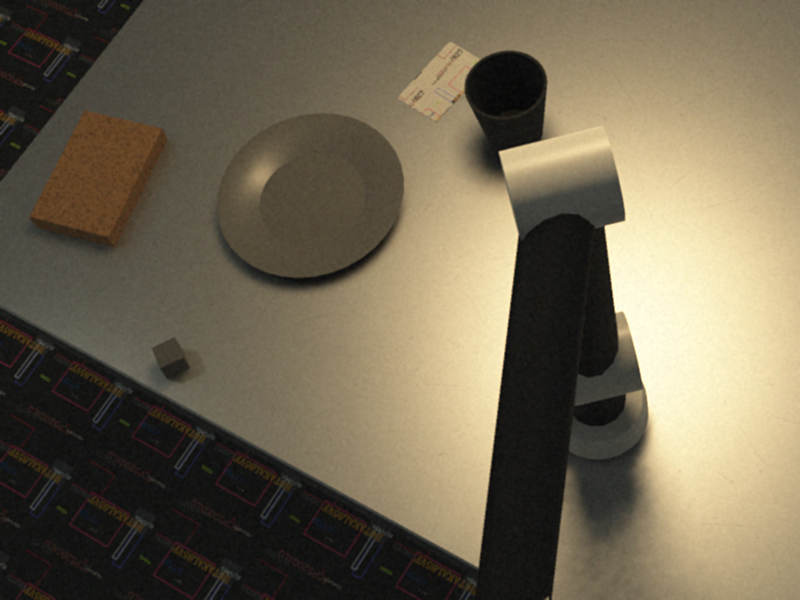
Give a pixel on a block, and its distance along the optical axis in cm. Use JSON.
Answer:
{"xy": [170, 358], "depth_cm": 158.9}

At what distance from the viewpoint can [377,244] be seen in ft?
5.315

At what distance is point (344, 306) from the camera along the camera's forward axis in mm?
1612

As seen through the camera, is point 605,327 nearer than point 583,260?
No

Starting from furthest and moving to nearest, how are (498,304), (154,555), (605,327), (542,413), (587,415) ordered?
(154,555) > (498,304) > (587,415) > (605,327) > (542,413)

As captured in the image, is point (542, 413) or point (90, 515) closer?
point (542, 413)

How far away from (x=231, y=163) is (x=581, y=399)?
49.5cm

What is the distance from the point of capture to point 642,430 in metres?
1.486

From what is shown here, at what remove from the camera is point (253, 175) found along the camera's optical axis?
5.544 feet

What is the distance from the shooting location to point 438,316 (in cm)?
158.9

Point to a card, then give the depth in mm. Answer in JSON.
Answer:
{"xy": [440, 82], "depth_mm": 1715}

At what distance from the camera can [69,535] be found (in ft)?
8.100

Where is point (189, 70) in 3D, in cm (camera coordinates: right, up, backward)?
(-22.6, 24.7, -177.9)

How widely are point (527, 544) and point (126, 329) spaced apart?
646 millimetres

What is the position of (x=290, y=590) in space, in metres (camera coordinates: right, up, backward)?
(-0.157, -0.416, -2.370)

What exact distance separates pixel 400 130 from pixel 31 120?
131.9 cm

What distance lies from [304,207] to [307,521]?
85.5 cm

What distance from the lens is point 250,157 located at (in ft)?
5.567

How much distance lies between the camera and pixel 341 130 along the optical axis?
5.557 feet
